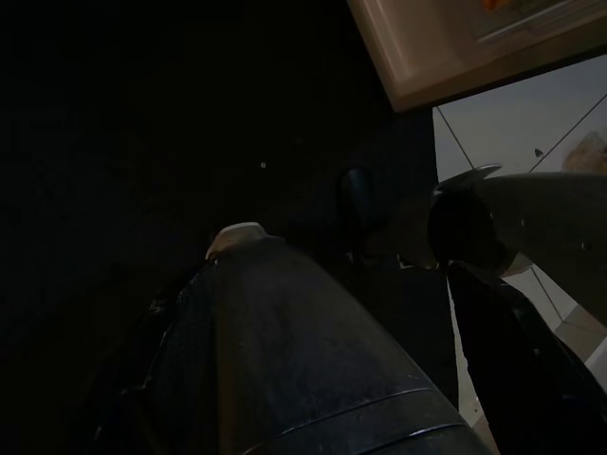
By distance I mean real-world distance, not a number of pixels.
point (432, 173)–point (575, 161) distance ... 386 millimeters
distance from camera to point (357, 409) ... 99 millimeters
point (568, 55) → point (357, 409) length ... 433 millimeters
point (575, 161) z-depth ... 834 millimeters
